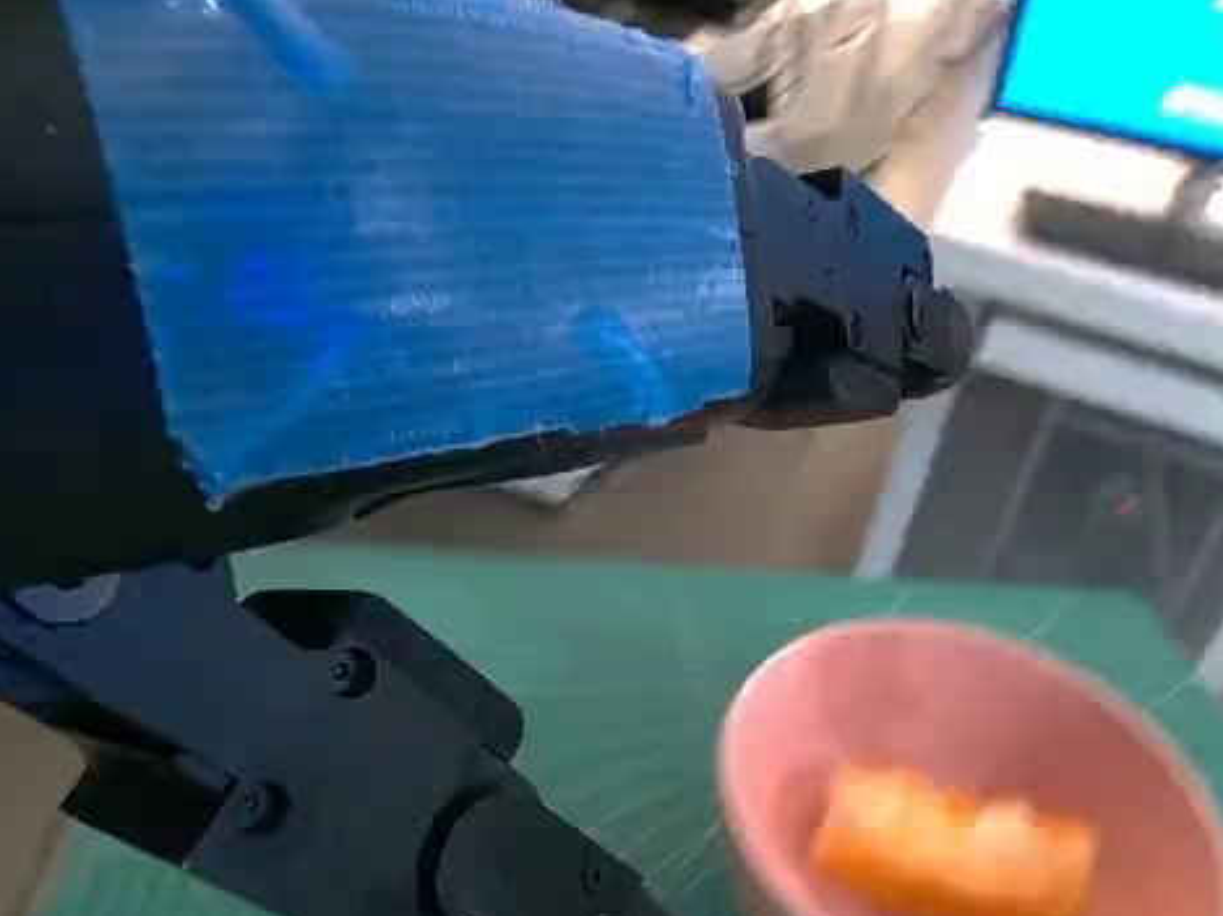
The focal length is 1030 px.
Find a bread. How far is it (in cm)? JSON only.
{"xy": [971, 865], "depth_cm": 39.9}
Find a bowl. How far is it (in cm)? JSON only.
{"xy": [960, 705], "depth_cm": 46.3}
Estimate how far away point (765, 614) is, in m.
0.592
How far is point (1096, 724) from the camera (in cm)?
44.5
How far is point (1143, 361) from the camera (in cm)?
109.8
